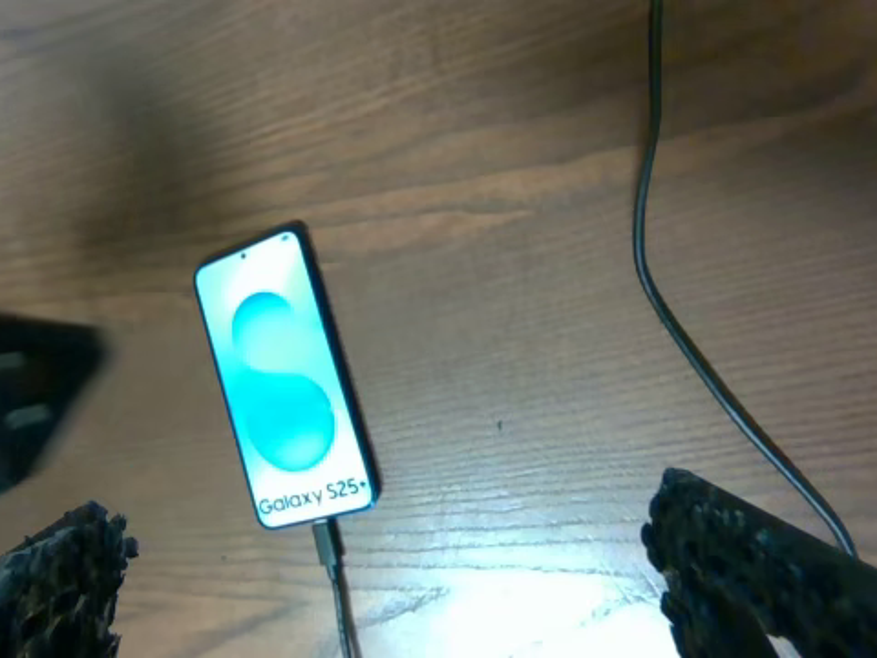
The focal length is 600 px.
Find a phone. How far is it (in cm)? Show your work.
Pixel: (296, 419)
Endpoints: (248, 242), (322, 517)
Size in the image = √((322 − 248)² + (517 − 242)²) = 285 px
Real size ≈ 15.8 cm
Distance from the camera = focal length × real size ÷ size in the image = 600 × 15.8 ÷ 285 = 33.3 cm
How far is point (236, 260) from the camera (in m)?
0.340
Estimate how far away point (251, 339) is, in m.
0.336
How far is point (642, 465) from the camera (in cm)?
27.4
